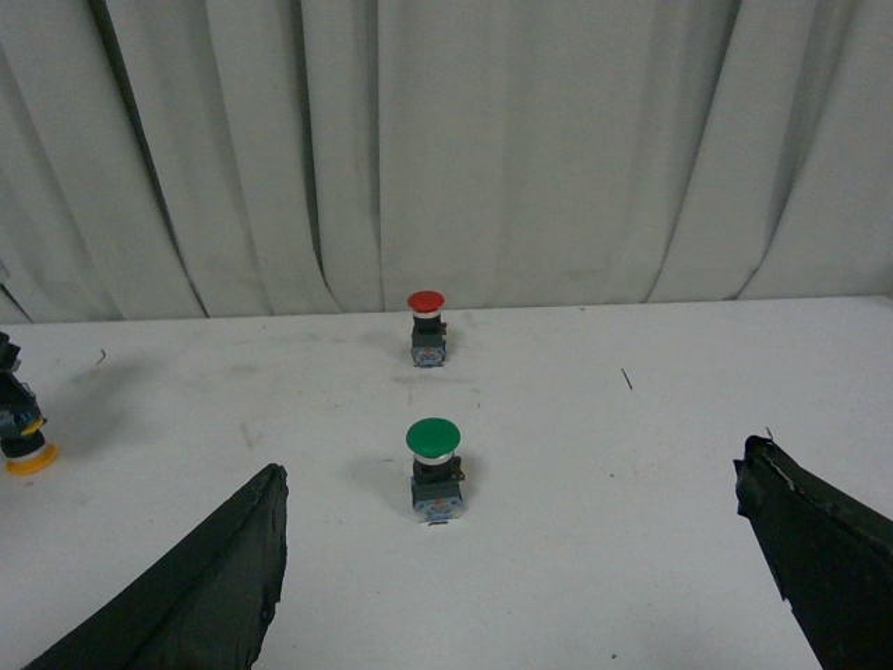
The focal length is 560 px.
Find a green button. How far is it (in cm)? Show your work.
Location: (433, 438)
Opposite edges: (411, 448), (455, 426)
Span in the image = √((455 - 411)² + (448 - 426)²) = 49 px
Actual span ≈ 3.6 cm
Depth = focal length · actual span / span in the image = 560 · 3.6 / 49 = 41.1 cm
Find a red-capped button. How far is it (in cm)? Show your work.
Location: (426, 300)
Opposite edges: (408, 302), (444, 302)
Span in the image = 444 - 408 = 36 px
Actual span ≈ 3.7 cm
Depth = focal length · actual span / span in the image = 560 · 3.7 / 36 = 57.6 cm
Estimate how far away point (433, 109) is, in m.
0.554
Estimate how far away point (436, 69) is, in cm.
53.2
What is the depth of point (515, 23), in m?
0.515
